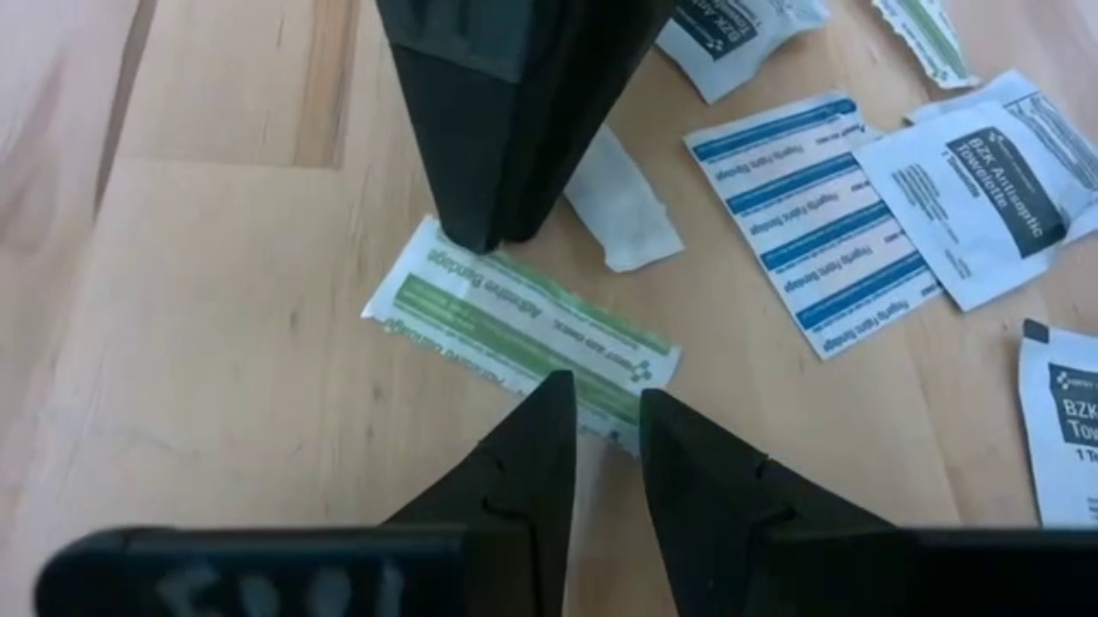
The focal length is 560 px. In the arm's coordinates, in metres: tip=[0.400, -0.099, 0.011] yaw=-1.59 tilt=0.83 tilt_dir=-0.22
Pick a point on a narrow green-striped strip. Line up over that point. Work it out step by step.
Narrow green-striped strip: at (513, 326)
Going straight down, the gripper lands at: (604, 410)
Gap right in the picture ≈ -0.019 m
Gap up in the picture ≈ 0.016 m
Picture right, in the arm's axes = (cos(yaw), sin(yaw)) = (cos(-1.59), sin(-1.59)) = (-0.019, -1.000)
Picture up, in the arm's axes = (-sin(yaw), cos(yaw)) = (1.000, -0.019)
Move = gap right * picture right + gap up * picture up = -0.019 * (-0.019, -1.000) + 0.016 * (1.000, -0.019) = (0.016, 0.019) m
New position = tip + move = (0.400, -0.099) + (0.016, 0.019) = (0.416, -0.080) m
Length of the move = sqrt(0.016^2 + 0.019^2) = 0.025 m
Already lined up (within 0.02 m)? 0.025 >= 0.02, so no
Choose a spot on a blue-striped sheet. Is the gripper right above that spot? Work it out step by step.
Blue-striped sheet: at (807, 204)
Going straight down, the gripper lands at: (604, 410)
Gap right in the picture ≈ 0.053 m
Gap up in the picture ≈ 0.055 m
Picture right, in the arm's axes = (cos(yaw), sin(yaw)) = (cos(-1.59), sin(-1.59)) = (-0.019, -1.000)
Picture up, in the arm's axes = (-sin(yaw), cos(yaw)) = (1.000, -0.019)
Move = gap right * picture right + gap up * picture up = 0.053 * (-0.019, -1.000) + 0.055 * (1.000, -0.019) = (0.054, -0.054) m
New position = tip + move = (0.400, -0.099) + (0.054, -0.054) = (0.454, -0.153) m
Length of the move = sqrt(0.054^2 + (-0.054)^2) = 0.076 m
Lined up (within 0.02 m)? 0.076 >= 0.02, so no
